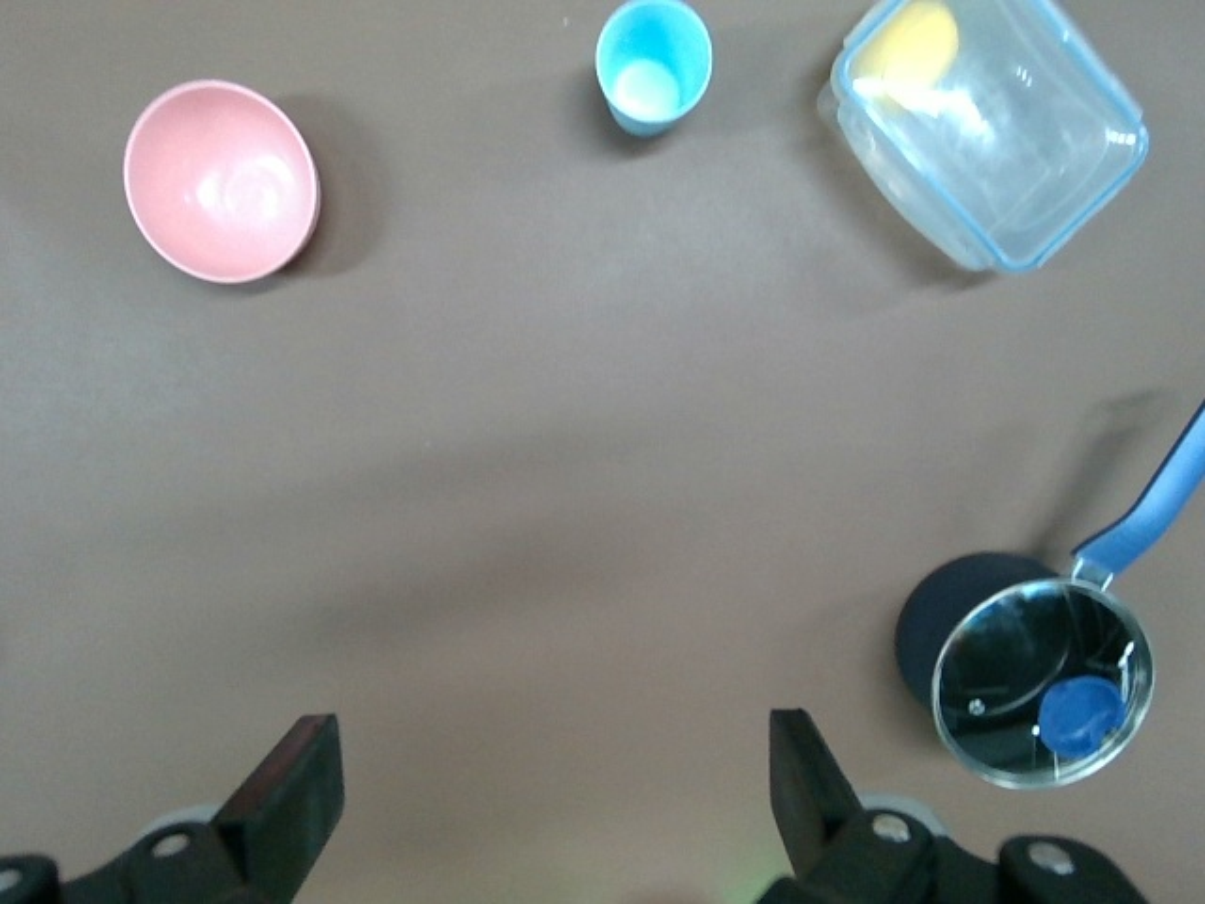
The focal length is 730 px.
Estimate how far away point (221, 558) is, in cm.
61.2
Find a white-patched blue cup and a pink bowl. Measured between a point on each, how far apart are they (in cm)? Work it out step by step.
White-patched blue cup: pixel (654, 42), depth ≈ 52.5 cm
Pink bowl: pixel (219, 168), depth ≈ 54.4 cm
Offset across the image ≈ 33.7 cm
Depth offset = 54.4 - 52.5 = 1.9 cm
Straight-line distance = √(offset across the image² + depth offset²) = √(33.7² + 1.9²) = 33.8 cm
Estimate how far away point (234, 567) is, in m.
0.61
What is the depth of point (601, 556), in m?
0.62
